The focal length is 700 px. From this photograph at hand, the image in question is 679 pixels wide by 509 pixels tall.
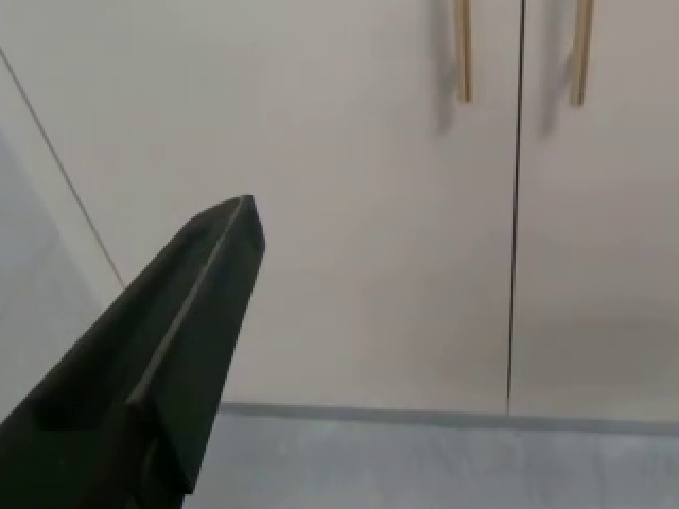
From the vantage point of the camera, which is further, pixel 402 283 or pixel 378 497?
pixel 378 497

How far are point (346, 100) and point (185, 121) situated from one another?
0.441ft

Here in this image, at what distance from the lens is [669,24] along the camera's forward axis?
0.435m

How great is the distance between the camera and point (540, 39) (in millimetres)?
464

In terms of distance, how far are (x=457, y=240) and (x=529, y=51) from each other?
194 millimetres

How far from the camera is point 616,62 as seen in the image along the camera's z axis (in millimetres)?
462

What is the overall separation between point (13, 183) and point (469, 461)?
58.7 centimetres

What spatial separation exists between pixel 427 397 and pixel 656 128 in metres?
0.417

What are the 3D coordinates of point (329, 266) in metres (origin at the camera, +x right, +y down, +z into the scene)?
(-0.007, 0.012, 0.661)

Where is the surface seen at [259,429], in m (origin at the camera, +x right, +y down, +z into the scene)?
(-0.102, 0.232, 0.945)

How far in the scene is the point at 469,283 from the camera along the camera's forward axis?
0.645 m

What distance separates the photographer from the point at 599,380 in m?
0.715

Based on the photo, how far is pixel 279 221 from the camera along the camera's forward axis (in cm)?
63.3

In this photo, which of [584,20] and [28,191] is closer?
[584,20]

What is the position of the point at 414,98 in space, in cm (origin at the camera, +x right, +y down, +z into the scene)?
(5.7, -11.7, 51.7)

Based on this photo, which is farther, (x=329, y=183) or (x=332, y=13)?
(x=329, y=183)

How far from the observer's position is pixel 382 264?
64.7 cm

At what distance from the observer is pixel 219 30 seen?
514 millimetres

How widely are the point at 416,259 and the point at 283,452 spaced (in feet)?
1.309

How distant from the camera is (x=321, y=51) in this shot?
0.507 meters

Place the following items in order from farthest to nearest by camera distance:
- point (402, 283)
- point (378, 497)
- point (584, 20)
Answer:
point (378, 497)
point (402, 283)
point (584, 20)

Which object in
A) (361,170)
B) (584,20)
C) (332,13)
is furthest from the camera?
(361,170)

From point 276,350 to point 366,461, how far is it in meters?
0.223
